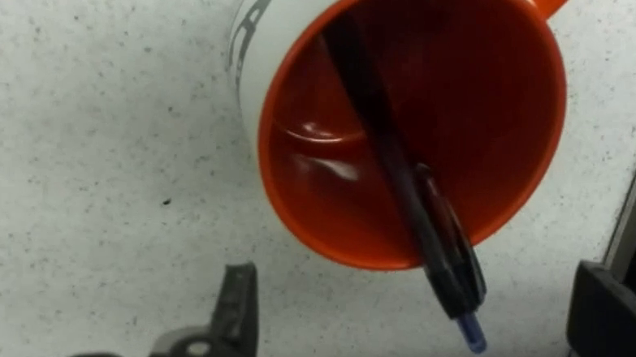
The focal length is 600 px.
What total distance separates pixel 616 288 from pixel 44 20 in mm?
200

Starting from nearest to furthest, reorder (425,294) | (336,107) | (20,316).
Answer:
(336,107)
(20,316)
(425,294)

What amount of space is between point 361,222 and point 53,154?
13.5 cm

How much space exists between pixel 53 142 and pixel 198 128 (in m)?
0.057

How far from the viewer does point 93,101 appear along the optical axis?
9.00 inches

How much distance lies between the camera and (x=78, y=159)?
0.237m

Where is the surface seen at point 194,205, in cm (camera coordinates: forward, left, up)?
(25.6, 5.4, -1.2)

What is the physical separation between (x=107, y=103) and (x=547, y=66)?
0.524ft

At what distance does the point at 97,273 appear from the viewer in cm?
25.9

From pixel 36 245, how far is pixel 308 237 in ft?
0.501

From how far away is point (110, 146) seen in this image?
9.35 inches

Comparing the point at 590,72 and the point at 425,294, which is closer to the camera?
the point at 590,72

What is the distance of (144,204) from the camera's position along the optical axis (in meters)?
0.251

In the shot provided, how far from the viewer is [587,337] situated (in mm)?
152

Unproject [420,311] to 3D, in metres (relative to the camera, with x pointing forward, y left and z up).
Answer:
(0.305, -0.053, -0.069)

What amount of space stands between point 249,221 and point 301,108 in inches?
2.65

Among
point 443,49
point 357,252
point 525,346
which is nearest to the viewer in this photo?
point 357,252

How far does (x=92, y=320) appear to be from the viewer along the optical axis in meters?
0.268

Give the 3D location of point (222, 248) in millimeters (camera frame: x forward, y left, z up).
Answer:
(267, 44, -32)

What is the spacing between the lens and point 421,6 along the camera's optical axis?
19.4 centimetres

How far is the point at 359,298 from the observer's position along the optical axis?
295 mm

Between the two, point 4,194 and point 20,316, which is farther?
point 20,316

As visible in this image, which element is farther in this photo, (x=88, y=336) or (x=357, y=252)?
(x=88, y=336)
